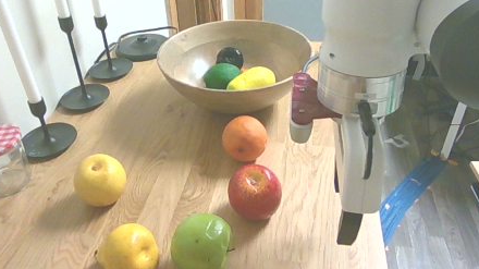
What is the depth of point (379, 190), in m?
0.40
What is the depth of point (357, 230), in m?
0.48
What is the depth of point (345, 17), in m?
0.39
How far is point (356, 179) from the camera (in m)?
0.40
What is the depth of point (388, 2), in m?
0.37
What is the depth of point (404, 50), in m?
0.41
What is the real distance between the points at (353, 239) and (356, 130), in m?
0.16
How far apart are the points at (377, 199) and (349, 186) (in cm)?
2.8
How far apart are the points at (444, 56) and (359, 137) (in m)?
0.11
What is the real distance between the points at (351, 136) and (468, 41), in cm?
13.5
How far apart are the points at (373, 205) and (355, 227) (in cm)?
9.3
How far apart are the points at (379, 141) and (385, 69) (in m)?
0.07
